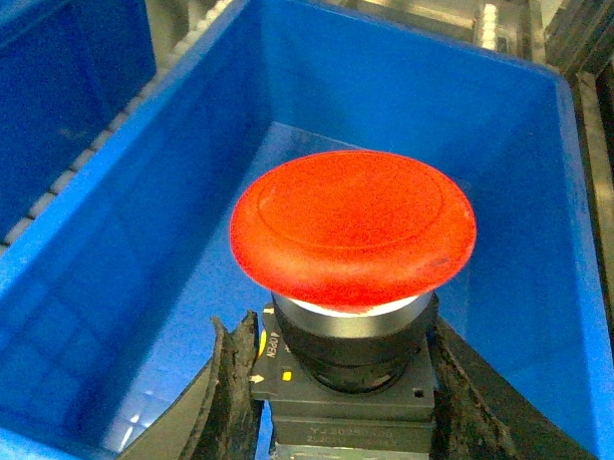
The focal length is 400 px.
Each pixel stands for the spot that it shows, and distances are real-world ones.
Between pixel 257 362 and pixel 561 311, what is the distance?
263mm

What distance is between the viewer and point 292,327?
0.241 ft

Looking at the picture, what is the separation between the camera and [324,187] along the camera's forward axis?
72 millimetres

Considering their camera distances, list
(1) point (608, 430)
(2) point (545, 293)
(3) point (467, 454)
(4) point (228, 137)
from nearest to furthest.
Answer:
(3) point (467, 454), (1) point (608, 430), (2) point (545, 293), (4) point (228, 137)

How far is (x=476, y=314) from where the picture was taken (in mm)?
393

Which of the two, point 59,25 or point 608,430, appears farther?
point 59,25

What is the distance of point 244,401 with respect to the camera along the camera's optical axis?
0.072 m

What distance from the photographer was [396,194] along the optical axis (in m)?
0.069

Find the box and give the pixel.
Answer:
(391, 92)

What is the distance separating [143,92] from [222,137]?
20.5 cm

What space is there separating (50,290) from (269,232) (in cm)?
21.7

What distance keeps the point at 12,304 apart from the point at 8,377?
0.044 metres

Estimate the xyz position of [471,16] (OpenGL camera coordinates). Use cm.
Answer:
(37.9, 49.5, -92.1)

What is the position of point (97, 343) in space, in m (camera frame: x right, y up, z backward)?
(-0.154, -0.084, -0.293)

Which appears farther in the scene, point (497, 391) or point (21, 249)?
point (21, 249)

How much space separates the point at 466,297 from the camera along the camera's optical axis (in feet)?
1.383

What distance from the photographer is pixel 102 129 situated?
0.488 m

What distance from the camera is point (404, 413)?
76 mm
